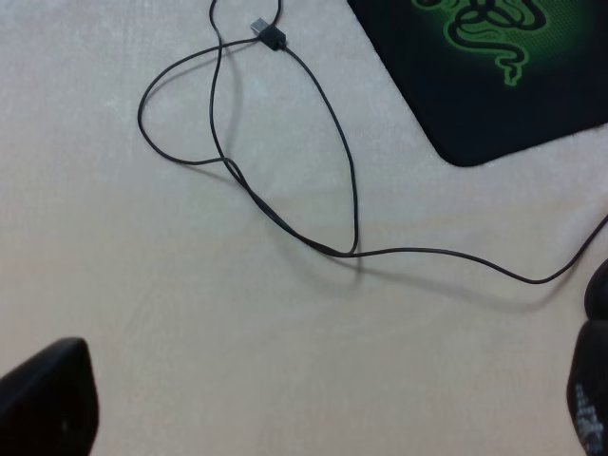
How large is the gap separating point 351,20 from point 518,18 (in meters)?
0.14

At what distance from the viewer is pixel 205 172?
40.7 cm

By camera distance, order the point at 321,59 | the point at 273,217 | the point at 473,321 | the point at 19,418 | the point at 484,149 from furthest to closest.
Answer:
the point at 321,59
the point at 484,149
the point at 273,217
the point at 473,321
the point at 19,418

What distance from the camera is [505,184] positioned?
15.85 inches

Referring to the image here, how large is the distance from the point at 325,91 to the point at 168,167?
5.25 inches

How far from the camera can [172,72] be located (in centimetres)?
45.3

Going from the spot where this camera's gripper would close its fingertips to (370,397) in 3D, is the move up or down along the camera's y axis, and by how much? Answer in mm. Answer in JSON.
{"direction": "down", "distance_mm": 64}

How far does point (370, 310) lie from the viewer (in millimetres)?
355

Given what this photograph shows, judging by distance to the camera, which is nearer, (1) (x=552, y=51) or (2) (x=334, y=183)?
(2) (x=334, y=183)

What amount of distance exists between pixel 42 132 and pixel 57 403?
0.36m

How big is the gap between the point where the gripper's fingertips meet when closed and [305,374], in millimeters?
218

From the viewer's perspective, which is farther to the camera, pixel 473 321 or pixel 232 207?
pixel 232 207

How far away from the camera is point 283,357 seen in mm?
340

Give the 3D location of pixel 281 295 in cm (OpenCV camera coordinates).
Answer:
(-1.7, 4.0, 36.0)

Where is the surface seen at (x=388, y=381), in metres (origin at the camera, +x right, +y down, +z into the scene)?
(0.046, 0.087, 0.334)

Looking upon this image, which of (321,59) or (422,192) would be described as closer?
(422,192)

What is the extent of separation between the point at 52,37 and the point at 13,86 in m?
0.06

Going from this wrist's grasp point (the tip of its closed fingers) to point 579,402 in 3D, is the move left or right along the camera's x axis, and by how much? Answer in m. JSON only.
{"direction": "right", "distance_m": 0.053}

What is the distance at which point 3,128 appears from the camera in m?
0.42

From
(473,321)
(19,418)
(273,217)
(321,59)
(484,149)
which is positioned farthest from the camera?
(321,59)

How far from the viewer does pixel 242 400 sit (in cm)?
32.8

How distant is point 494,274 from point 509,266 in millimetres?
12

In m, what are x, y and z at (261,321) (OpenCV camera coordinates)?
(-0.029, 0.055, 0.351)

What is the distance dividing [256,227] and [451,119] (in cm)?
16.9

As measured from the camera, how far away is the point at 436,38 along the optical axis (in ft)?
1.55

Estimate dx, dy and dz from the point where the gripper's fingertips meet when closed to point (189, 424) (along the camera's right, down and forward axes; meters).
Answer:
(-0.070, 0.077, 0.198)

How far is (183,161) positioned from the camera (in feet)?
1.35
